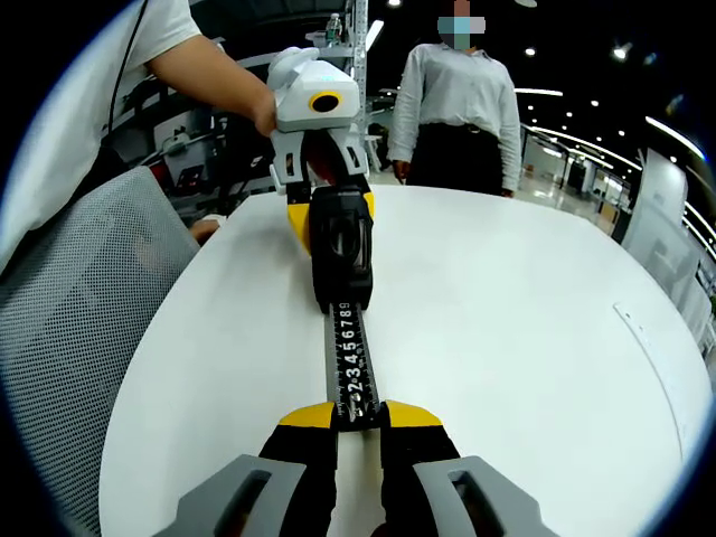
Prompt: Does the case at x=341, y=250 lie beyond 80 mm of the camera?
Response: yes

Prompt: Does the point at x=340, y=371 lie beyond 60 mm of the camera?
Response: yes

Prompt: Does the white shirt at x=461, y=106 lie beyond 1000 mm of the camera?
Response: no

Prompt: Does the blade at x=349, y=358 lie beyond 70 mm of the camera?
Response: yes

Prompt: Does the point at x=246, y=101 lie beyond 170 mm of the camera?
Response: yes

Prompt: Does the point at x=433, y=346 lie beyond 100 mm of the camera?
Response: yes

